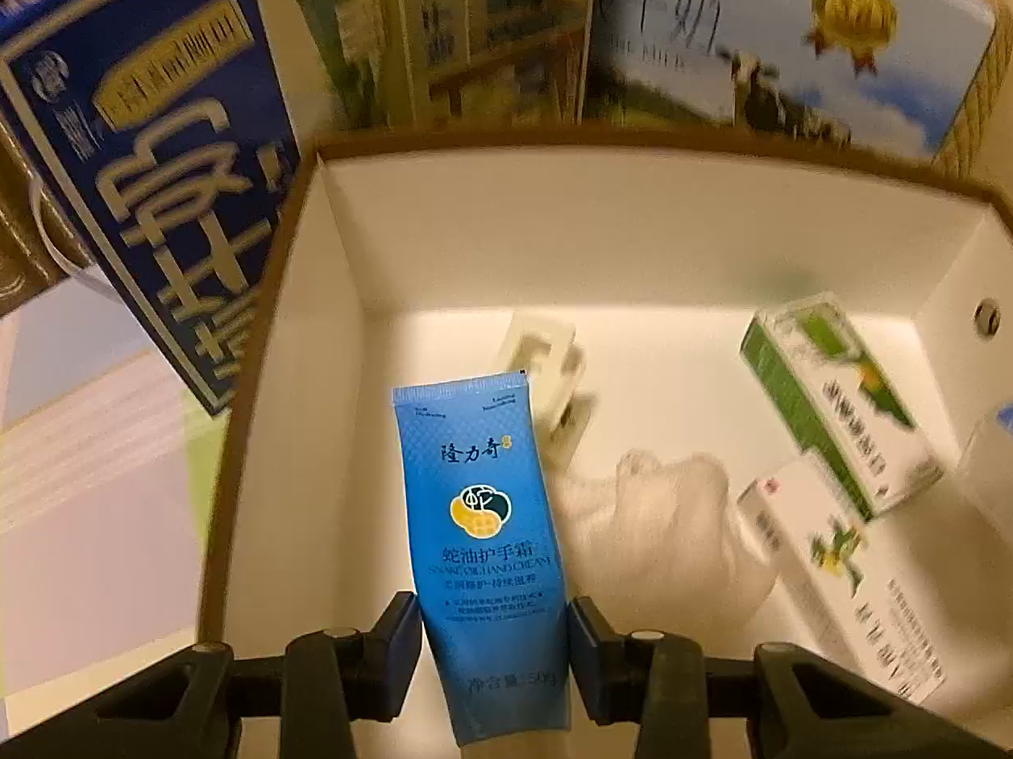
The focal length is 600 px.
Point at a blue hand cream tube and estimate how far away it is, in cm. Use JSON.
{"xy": [481, 537], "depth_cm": 16.7}
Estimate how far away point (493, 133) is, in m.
0.218
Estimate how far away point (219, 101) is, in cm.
17.2
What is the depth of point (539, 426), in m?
0.255
